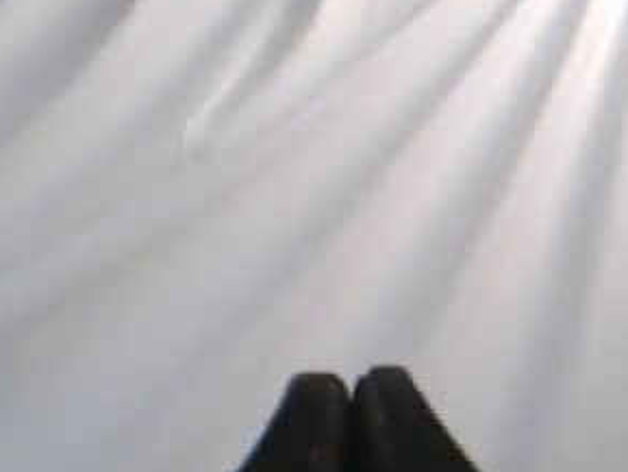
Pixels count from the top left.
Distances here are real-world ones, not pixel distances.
How far are the spot at pixel x=64, y=120 and the spot at pixel x=35, y=44 from each other?
=> approximately 7.6 cm
What's the camera's distance to the spot at pixel x=35, y=44?
=> approximately 95.6 cm
Let me know the depth of the spot at pixel x=40, y=85.
=> approximately 94.7 cm
Quick sanity check: the spot at pixel x=83, y=35 more than 80 cm out from the camera? Yes or no?
=> yes
Which has the larger depth value, the spot at pixel x=348, y=88 or the spot at pixel x=88, y=364?
=> the spot at pixel x=348, y=88
How far does the camera sit from the spot at pixel x=7, y=423?
=> approximately 87.0 cm
Estimate depth: the spot at pixel x=64, y=120.
=> approximately 94.3 cm
